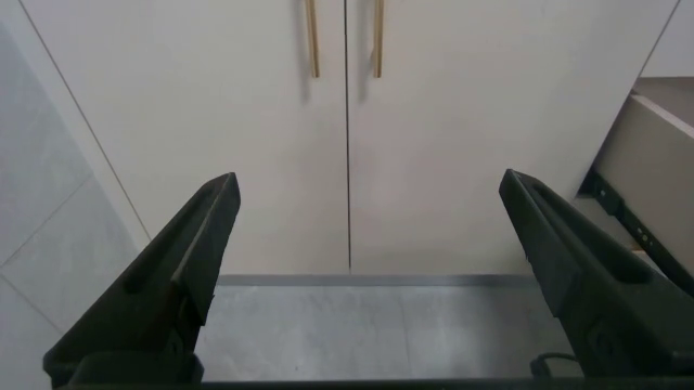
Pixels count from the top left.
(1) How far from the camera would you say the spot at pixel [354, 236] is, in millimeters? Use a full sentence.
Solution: The estimated depth of the spot at pixel [354, 236] from the camera is 712 millimeters.
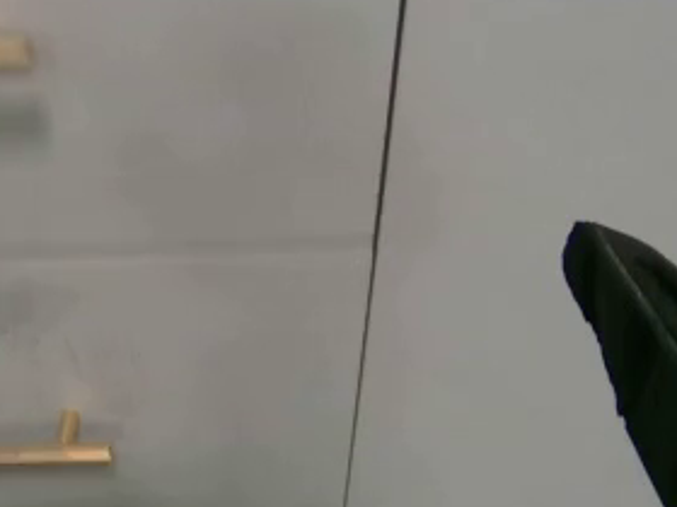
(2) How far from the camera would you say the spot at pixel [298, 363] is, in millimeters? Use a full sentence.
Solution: The estimated depth of the spot at pixel [298, 363] from the camera is 382 millimeters.
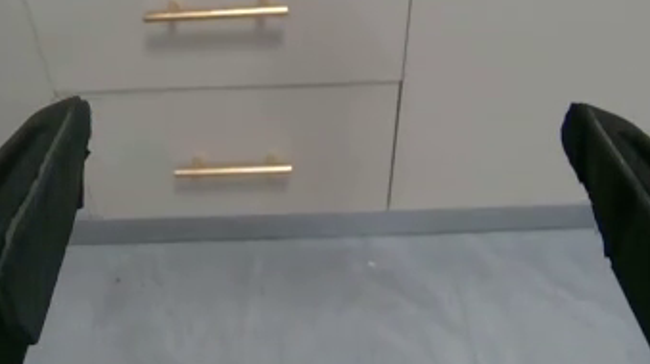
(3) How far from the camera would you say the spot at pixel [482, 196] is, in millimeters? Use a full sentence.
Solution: The estimated depth of the spot at pixel [482, 196] from the camera is 905 millimeters.
